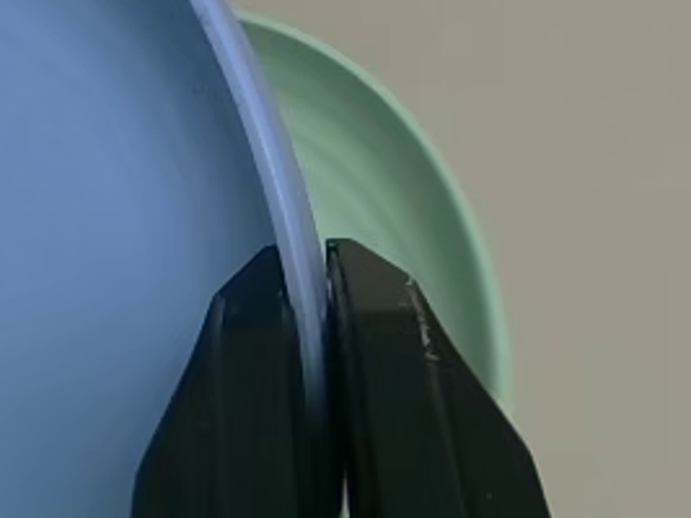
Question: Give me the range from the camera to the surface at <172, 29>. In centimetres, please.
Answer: ~13.7 centimetres

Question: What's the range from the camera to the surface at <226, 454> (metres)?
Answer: ~0.090 metres

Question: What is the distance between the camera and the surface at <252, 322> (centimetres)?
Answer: ~10.7 centimetres

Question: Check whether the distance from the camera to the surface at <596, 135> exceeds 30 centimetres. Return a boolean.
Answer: false

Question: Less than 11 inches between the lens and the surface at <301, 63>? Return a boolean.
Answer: true

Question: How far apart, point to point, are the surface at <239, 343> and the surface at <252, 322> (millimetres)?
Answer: ~4 millimetres

